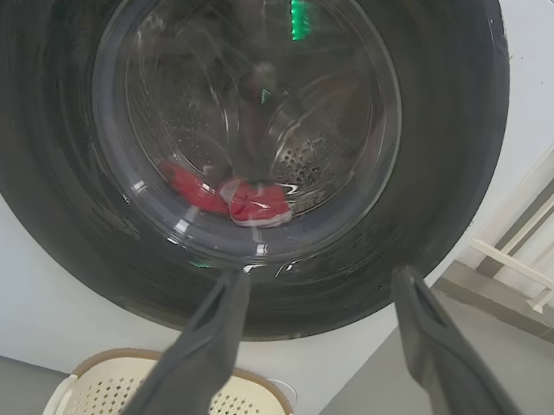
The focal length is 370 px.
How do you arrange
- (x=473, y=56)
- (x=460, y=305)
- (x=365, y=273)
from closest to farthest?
(x=473, y=56) → (x=365, y=273) → (x=460, y=305)

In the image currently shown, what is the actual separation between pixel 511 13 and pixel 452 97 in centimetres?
9.8

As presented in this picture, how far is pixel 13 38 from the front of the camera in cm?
32.8

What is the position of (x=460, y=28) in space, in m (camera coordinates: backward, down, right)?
(-0.301, -0.150, 0.153)

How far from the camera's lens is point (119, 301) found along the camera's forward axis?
43.1 centimetres

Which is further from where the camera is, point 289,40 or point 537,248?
point 537,248

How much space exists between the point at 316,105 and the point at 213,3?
143mm

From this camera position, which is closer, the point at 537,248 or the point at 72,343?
the point at 72,343

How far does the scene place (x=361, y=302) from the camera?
422 millimetres

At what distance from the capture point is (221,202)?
0.502m

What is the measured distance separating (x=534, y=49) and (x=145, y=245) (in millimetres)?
454

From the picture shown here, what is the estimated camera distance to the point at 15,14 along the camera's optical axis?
32.0 cm

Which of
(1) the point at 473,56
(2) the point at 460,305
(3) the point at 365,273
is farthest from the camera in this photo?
(2) the point at 460,305

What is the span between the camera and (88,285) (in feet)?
1.391

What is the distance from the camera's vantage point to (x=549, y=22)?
33.1cm

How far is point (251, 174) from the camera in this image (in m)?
0.502

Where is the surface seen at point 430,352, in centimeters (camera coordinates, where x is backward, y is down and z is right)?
(-6.5, 2.8, 3.0)

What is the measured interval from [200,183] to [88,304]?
212 millimetres

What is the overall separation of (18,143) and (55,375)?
0.380 meters

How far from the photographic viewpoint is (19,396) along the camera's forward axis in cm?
52.0

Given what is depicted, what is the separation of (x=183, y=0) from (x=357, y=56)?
0.572 feet

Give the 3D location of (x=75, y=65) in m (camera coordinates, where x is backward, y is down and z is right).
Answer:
(-0.358, -0.127, -0.179)
